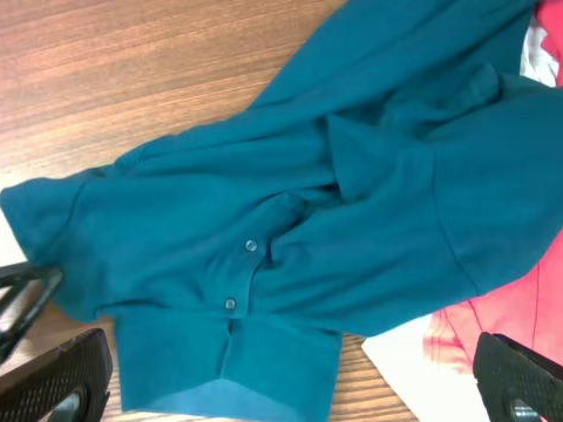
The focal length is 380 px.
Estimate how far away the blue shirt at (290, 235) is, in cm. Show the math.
True span ≈ 46.9 cm
Edge pixels: (115, 331), (560, 89)
Span in the image = √((560 - 115)² + (331 - 89)²) = 507 px
Depth = focal length × true span / span in the image = 380 × 46.9 / 507 = 35.2 cm
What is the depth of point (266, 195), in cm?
35.8
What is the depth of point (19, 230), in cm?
37.7
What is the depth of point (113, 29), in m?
0.438
